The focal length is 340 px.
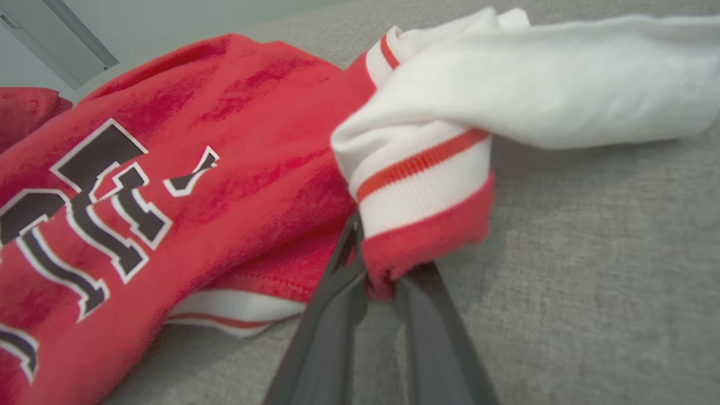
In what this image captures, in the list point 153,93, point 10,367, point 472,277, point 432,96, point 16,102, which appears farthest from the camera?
point 16,102

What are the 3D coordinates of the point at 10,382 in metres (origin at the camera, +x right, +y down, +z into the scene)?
(-0.126, 0.065, 0.122)

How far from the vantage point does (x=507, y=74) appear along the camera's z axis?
3.04 inches

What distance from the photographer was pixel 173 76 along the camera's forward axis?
20.7cm

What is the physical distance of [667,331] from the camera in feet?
0.241

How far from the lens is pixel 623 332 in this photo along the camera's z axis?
7.7cm

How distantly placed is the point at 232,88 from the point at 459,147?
0.158m

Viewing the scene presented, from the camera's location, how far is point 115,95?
20.5 cm

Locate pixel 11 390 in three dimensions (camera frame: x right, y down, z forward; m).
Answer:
(-0.125, 0.068, 0.122)

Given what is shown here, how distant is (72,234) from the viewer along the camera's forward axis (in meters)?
0.123

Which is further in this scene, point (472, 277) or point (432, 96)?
point (472, 277)

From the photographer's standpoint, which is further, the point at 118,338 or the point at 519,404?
the point at 118,338

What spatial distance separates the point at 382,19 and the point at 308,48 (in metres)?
0.056

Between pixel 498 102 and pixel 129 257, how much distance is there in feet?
0.420

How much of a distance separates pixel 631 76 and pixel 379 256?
7.4 cm

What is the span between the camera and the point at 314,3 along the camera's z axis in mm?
619

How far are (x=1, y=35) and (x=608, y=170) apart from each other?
1.181 metres

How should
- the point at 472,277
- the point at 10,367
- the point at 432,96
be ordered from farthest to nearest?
the point at 10,367 → the point at 472,277 → the point at 432,96

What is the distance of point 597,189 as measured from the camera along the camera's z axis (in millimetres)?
98

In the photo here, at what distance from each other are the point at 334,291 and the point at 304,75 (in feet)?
0.466

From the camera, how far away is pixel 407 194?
2.94 inches

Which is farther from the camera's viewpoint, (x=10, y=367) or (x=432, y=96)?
(x=10, y=367)

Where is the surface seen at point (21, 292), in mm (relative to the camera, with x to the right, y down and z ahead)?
(-118, 31, 119)
